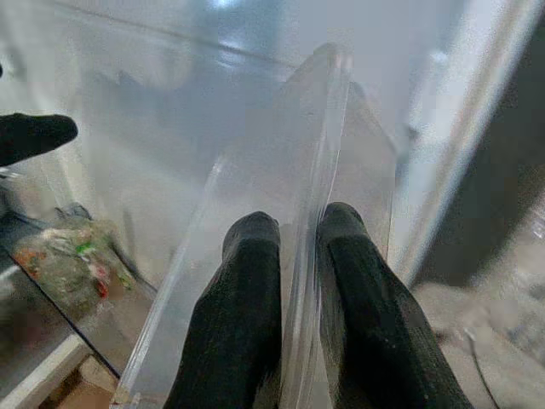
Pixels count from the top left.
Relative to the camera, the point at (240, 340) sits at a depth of 0.057 metres.
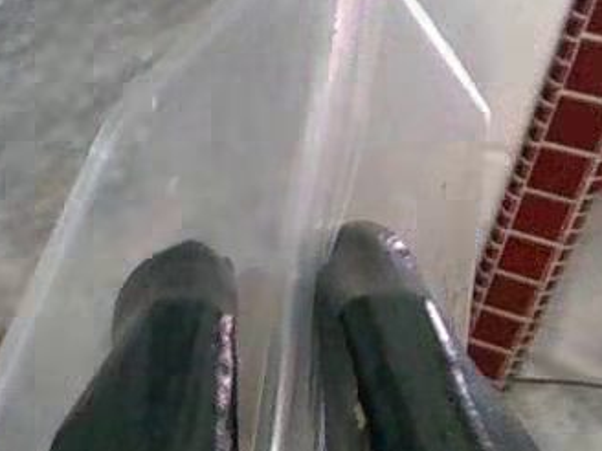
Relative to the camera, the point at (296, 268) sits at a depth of 0.095 metres.
